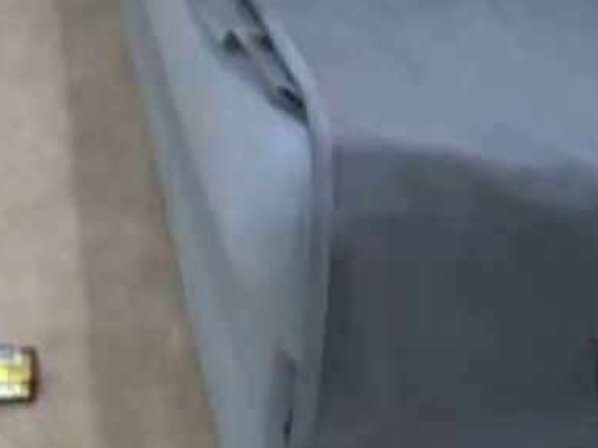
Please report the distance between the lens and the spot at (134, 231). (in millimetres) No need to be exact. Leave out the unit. 979
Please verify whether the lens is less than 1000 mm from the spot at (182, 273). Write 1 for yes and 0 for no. 1
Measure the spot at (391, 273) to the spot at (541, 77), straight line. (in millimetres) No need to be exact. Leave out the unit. 211
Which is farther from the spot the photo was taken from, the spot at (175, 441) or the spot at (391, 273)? spot at (175, 441)
